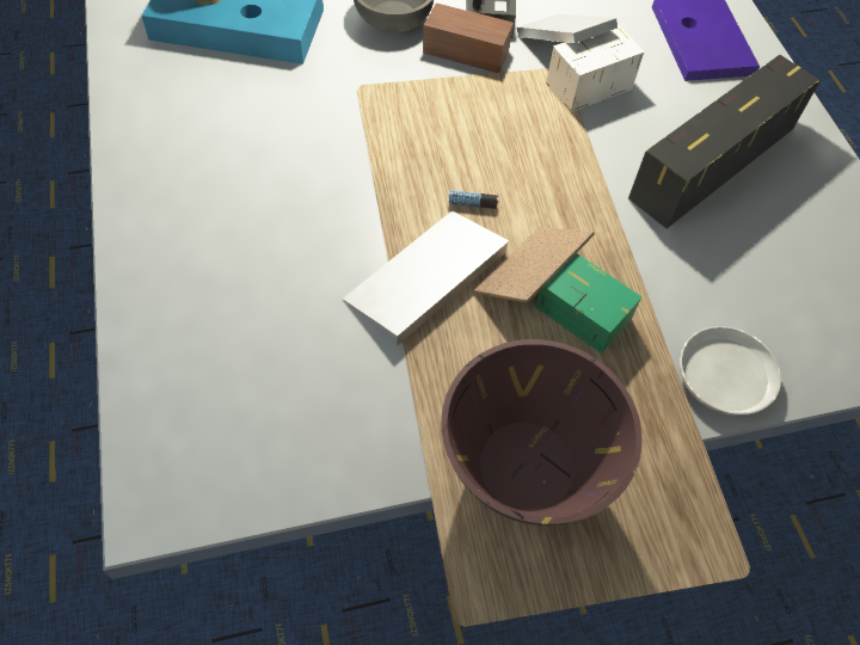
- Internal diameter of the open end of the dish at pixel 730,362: 0.088 metres
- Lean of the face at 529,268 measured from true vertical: 54 degrees
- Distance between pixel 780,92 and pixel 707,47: 0.155 metres
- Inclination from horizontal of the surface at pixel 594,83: 90 degrees
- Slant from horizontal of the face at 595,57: 0 degrees
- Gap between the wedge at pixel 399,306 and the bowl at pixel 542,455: 0.102 metres
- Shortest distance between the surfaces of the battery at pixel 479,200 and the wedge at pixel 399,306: 0.007 metres
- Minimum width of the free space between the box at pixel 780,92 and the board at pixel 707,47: 0.046 metres
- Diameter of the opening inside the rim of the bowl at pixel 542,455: 0.146 metres
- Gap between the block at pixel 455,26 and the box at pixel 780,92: 0.224 metres
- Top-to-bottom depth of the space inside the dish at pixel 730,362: 0.010 metres
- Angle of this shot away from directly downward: 32 degrees
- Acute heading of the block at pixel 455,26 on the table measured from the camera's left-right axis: 19 degrees
